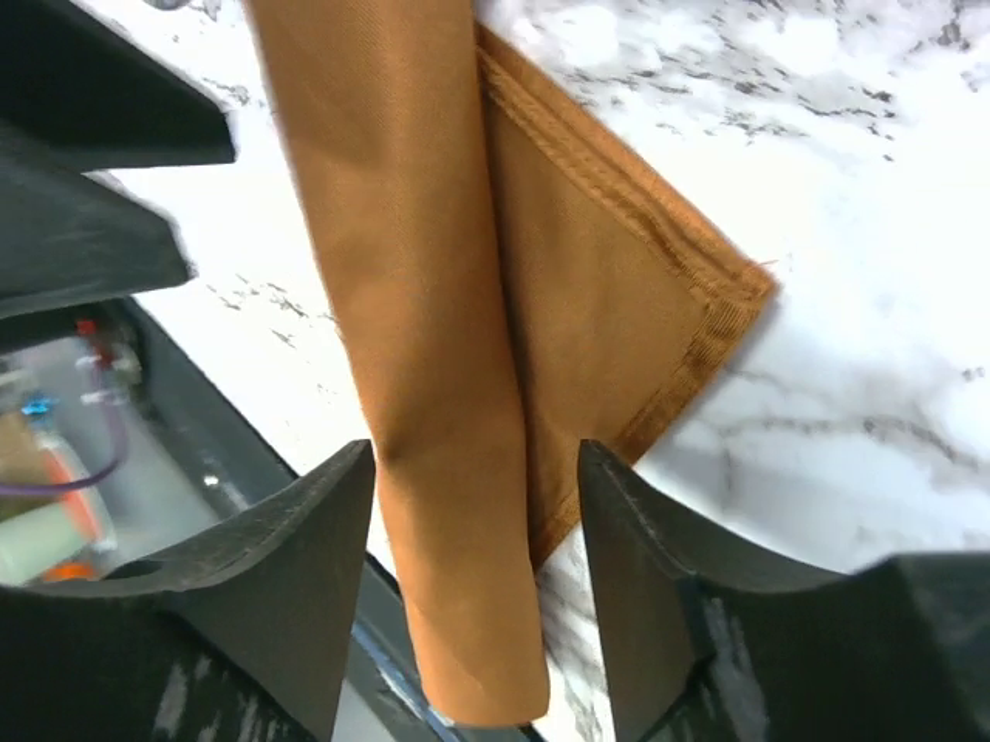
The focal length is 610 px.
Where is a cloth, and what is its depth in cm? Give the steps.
Pixel: (534, 300)
Opposite edges: (353, 370), (757, 267)
Span in pixels = sqrt((757 - 353)^2 + (370 - 267)^2) = 417 px
Real span ≈ 9.7 cm
Distance from the camera = focal length * real span / span in pixels = 610 * 9.7 / 417 = 14.2 cm
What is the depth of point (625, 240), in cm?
13.3
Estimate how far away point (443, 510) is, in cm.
16.8
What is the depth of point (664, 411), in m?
0.142
